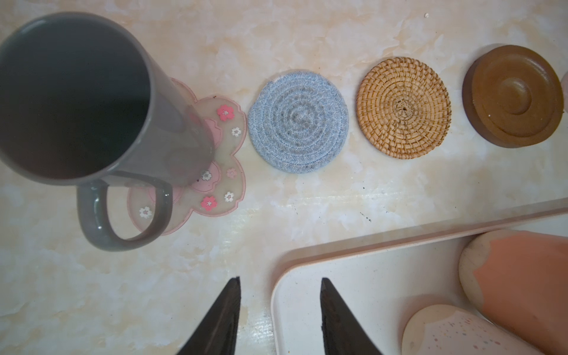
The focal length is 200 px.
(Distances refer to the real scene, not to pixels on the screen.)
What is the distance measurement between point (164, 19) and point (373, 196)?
29.5 cm

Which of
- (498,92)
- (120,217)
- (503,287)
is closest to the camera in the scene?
(503,287)

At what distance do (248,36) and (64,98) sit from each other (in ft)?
0.57

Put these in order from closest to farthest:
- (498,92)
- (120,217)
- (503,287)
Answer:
(503,287) < (120,217) < (498,92)

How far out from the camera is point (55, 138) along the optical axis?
4.66 inches

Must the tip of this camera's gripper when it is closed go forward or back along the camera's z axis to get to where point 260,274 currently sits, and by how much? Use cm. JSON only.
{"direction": "forward", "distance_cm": 10.7}

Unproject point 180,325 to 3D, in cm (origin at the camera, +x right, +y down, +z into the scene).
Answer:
(-9.8, 13.9, 19.5)

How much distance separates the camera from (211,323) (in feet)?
0.22

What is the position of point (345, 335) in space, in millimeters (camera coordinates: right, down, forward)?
(20, 47, 62)

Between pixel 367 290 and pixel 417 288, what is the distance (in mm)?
53

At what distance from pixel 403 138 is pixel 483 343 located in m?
0.17

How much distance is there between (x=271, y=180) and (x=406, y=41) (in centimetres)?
21.9

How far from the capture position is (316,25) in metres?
0.23

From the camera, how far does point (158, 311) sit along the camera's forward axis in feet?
0.64

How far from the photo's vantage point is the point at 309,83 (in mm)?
216

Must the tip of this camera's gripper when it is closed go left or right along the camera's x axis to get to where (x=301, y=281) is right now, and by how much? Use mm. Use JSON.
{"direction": "right", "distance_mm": 21}

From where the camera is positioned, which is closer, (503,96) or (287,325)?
(287,325)

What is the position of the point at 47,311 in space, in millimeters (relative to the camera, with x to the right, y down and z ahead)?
(-224, 123, 190)

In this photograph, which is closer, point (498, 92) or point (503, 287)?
point (503, 287)

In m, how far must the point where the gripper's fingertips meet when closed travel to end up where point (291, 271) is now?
0.10

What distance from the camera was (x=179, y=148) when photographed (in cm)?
13.4

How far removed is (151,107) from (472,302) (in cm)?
30.3

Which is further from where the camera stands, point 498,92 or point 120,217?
point 498,92

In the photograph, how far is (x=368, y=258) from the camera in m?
0.21

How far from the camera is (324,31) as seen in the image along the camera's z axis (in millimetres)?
229

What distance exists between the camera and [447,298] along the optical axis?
206 millimetres

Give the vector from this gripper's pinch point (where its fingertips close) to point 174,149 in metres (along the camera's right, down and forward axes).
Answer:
(-0.069, -0.065, 0.033)
